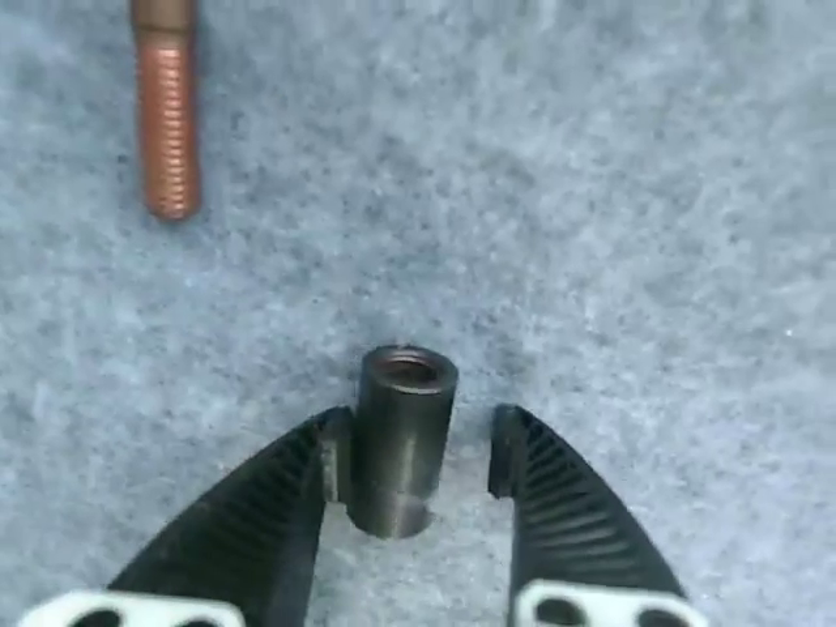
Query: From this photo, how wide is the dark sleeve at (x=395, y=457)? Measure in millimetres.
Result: 17 mm
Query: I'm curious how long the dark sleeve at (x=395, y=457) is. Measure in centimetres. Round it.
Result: 4 cm
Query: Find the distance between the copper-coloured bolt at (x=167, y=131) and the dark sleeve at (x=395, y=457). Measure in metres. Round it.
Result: 0.06 m
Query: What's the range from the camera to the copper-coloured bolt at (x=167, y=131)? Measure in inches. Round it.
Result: 4 in
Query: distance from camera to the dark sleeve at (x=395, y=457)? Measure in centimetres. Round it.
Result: 10 cm
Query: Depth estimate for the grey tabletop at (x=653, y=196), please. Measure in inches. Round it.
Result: 4 in
